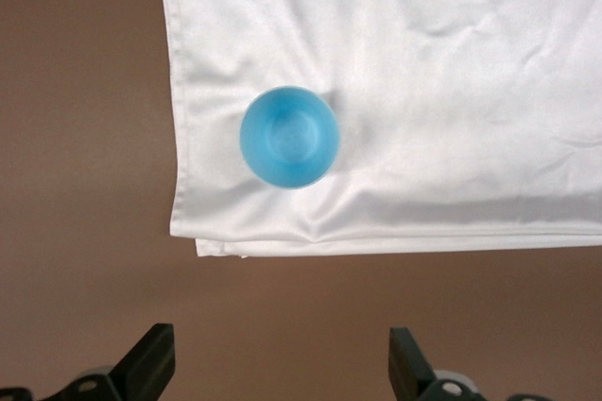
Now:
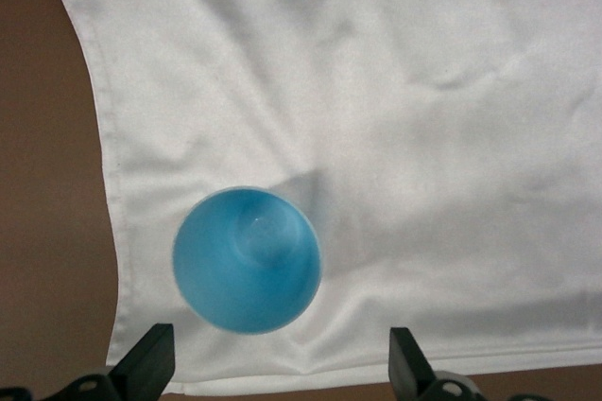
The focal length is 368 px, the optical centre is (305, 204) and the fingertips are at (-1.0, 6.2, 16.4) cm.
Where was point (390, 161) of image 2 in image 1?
[389, 88]
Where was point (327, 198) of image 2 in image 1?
[340, 112]
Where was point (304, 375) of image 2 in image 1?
[313, 244]
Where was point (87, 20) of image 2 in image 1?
out of view
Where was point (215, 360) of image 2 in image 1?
[249, 226]
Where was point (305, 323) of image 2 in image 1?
[317, 205]
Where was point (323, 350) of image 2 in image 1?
[328, 226]
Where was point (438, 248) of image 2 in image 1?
[418, 157]
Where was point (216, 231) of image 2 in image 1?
[259, 128]
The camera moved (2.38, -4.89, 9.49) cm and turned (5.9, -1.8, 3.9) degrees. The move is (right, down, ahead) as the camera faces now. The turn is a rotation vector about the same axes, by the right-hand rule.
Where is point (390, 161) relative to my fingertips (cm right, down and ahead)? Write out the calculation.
Match in image 1: (389, 88)
Lens distortion: small
Without the rotation = (389, 88) rotated by (-5.9, 1.8, -3.9) degrees = (392, 122)
Parallax in y = 122 - 161 = -39 px
Pixels from centre = 122 - 204 = -82 px
Depth = (focal length × move down - pixels from centre × move ahead) / parallax = (368 × (-4.89) - (-82) × 9.49) / (-39) = (-1799.52 - (-778.18)) / (-39) = -1021.34 / (-39) = 26.2 cm
Right of the camera = (x - centre x) × depth / focal length = (390 - 305) × 26.2 / 368 = 6.1 cm
Down from the camera = (y - centre y) × depth / focal length = (161 - 204) × 26.2 / 368 = -3.1 cm
Offset = (right, down, depth) - fingertips = (6.1, -3.1, 26.2) - (-1.0, 6.2, 16.4) = (7.1, -9.3, 9.8) cm
If I closed now, would that point be between the fingertips? no
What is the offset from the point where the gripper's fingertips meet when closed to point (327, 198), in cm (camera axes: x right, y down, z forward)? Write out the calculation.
Match in image 1: (340, 112)
Lens distortion: small
Without the rotation = (340, 112) rotated by (-5.9, 1.8, -3.9) degrees = (346, 149)
Parallax in y = 149 - 198 = -49 px
Pixels from centre = 149 - 204 = -55 px
Depth = (focal length × move down - pixels from centre × move ahead) / parallax = (368 × (-4.89) - (-55) × 9.49) / (-49) = (-1799.52 - (-521.95)) / (-49) = -1277.57 / (-49) = 26.1 cm
Right of the camera = (x - centre x) × depth / focal length = (327 - 305) × 26.1 / 368 = 1.6 cm
Down from the camera = (y - centre y) × depth / focal length = (198 - 204) × 26.1 / 368 = -0.4 cm
Offset = (right, down, depth) - fingertips = (1.6, -0.4, 26.1) - (-1.0, 6.2, 16.4) = (2.6, -6.6, 9.7) cm
If I closed now, would that point be between the fingertips? no
